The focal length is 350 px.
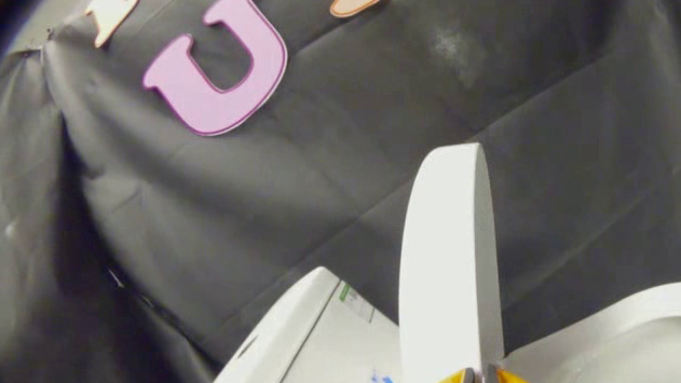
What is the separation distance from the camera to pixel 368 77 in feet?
2.118

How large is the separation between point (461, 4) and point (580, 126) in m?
0.396

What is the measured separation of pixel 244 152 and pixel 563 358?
68.9 cm

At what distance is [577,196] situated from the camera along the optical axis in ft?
2.043

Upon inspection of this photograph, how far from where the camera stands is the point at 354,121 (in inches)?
26.11

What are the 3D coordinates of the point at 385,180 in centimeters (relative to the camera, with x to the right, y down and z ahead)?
(8.5, -2.3, 67.0)

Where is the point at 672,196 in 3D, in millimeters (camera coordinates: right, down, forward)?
(764, -14, 562)

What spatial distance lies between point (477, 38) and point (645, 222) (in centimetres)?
61.9

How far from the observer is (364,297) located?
682 mm

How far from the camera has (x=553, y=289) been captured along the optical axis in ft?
2.096

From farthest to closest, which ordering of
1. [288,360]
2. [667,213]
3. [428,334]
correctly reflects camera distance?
[667,213], [288,360], [428,334]

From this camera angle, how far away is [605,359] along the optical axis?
330 mm

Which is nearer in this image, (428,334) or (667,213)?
(428,334)

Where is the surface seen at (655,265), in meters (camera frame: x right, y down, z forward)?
(0.732, 0.192, 0.573)

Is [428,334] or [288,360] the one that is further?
[288,360]

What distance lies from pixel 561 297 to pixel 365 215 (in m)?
0.484

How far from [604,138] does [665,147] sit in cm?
18.3

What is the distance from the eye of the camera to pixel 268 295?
0.701 meters

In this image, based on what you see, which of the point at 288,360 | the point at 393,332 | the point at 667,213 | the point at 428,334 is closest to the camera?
the point at 428,334

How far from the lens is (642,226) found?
0.586 m

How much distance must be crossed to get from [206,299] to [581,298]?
0.851 meters

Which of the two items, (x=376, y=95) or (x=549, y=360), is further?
(x=376, y=95)

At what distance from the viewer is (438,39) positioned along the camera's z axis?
0.619m
